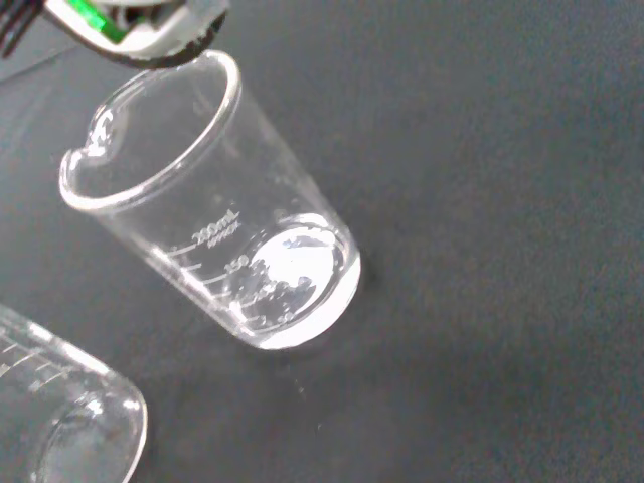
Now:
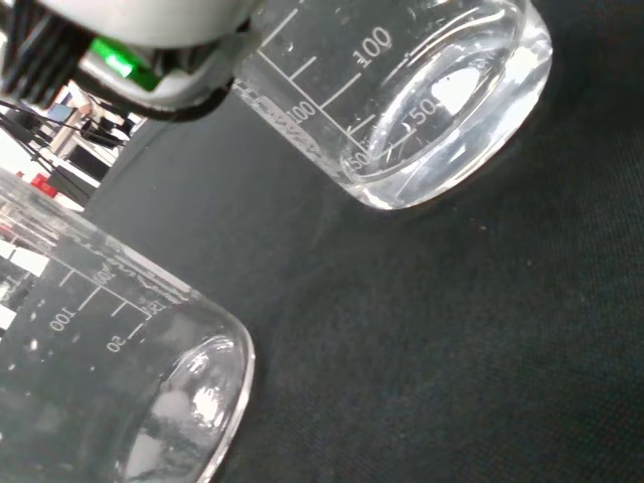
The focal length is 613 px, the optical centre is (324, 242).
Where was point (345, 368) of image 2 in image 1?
[207, 455]
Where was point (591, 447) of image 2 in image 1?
out of view
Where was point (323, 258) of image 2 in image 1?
[195, 356]
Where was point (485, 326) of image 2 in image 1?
[288, 458]
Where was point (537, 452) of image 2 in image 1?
out of view
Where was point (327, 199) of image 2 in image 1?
hidden
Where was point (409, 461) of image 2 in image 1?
out of view
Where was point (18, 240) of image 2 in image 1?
out of view
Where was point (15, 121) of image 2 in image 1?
out of view
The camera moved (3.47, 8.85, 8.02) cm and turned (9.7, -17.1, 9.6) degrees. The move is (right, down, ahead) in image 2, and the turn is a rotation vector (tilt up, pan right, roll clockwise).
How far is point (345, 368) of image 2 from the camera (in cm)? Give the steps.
In image 1: (207, 455)
Lens distortion: small
With the camera's turn undone = (207, 455) rotated by (-9.7, 17.1, -9.6) degrees = (439, 581)
Disparity in y = 581 - 368 = 213 px
Pixels from centre = 581 - 242 = 339 px
Depth = (focal length * move down - pixels from centre * move ahead) / disparity = (613 * 8.85 - 339 * 8.02) / 213 = (5425.05 - 2718.78) / 213 = 2706.27 / 213 = 12.7 cm
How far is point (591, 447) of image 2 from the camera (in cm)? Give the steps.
In image 1: out of view, so can't triangulate
Depth ≈ 7.9 cm
